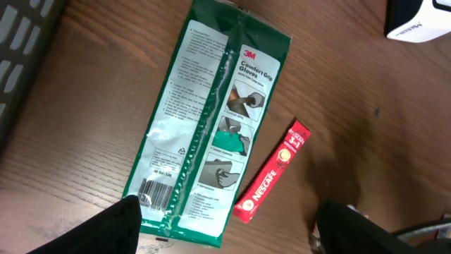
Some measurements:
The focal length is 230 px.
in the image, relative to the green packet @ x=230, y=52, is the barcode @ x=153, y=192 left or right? Left
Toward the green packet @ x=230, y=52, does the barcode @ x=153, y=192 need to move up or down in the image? Up
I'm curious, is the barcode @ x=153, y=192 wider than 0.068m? No
